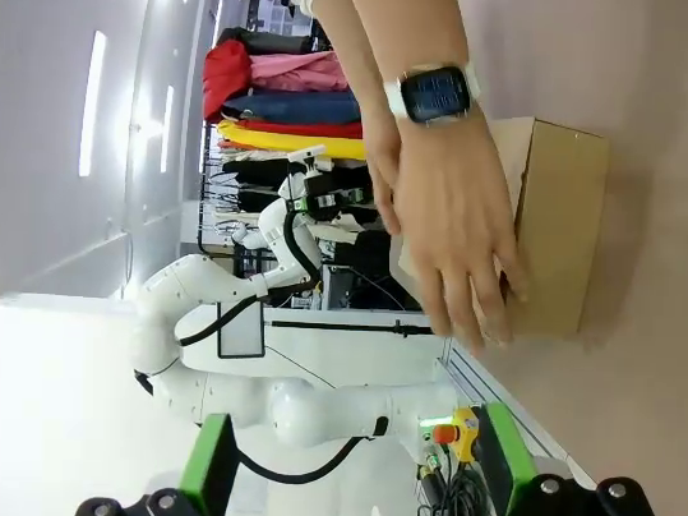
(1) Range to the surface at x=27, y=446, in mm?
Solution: 1494 mm.
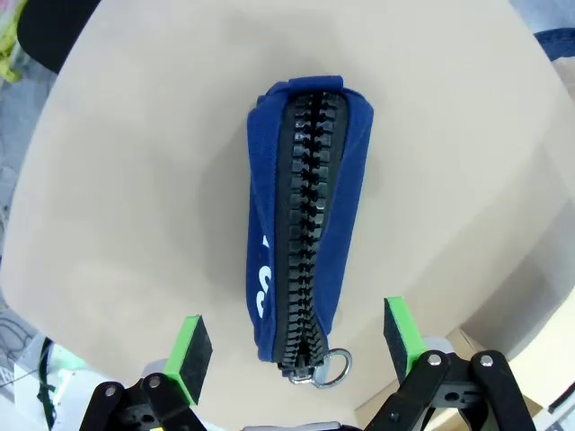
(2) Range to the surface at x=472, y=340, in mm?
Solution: 327 mm.
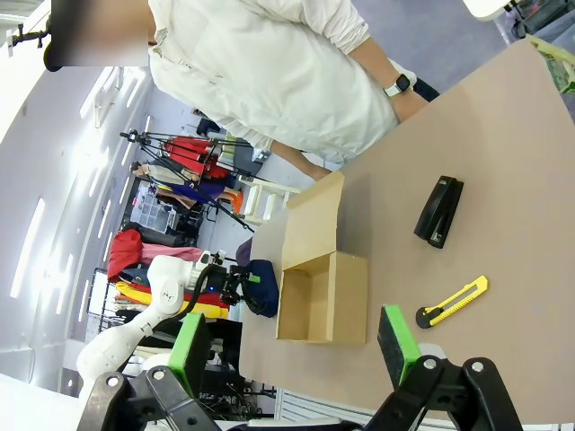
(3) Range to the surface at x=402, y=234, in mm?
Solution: 604 mm.
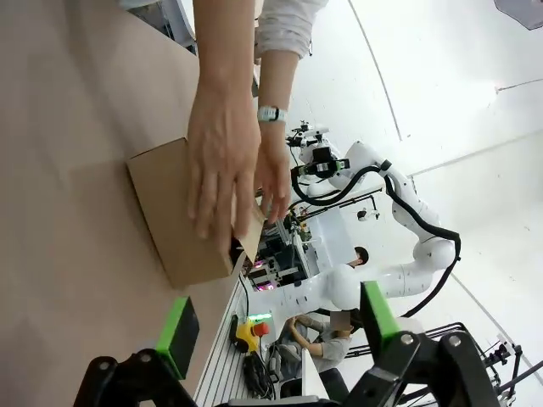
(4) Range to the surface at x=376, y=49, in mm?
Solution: 3681 mm.
